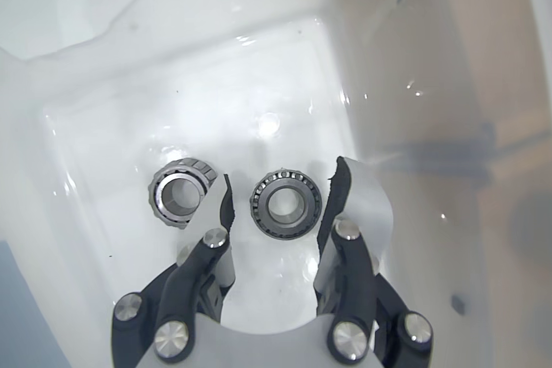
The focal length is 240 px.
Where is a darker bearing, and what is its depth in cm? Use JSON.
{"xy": [286, 208], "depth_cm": 13.2}
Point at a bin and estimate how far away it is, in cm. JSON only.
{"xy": [458, 73], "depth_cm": 6.6}
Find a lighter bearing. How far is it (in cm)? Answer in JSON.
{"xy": [181, 194], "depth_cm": 13.2}
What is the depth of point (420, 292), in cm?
12.3
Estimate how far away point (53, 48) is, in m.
0.124
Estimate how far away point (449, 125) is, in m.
0.075
